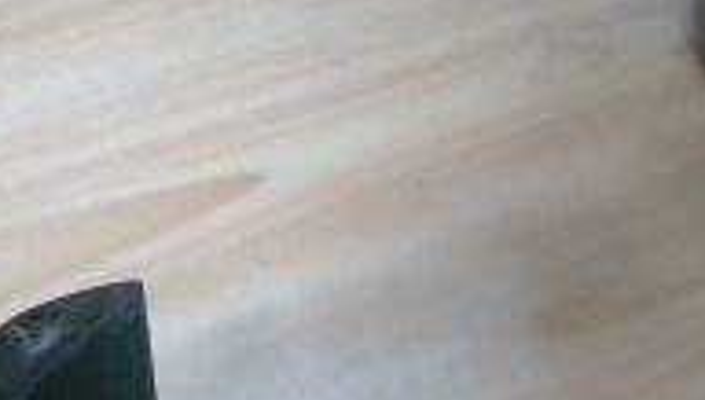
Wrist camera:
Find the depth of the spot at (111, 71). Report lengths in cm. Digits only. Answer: 18.8
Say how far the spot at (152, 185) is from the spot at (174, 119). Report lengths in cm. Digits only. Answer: 1.8
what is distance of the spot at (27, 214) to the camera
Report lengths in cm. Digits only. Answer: 16.5
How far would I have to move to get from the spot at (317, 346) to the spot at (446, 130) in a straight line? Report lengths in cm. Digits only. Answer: 5.6
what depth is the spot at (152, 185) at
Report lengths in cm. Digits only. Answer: 16.7
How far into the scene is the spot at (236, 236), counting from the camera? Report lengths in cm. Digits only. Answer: 15.8
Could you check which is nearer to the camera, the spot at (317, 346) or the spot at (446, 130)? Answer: spot at (317, 346)
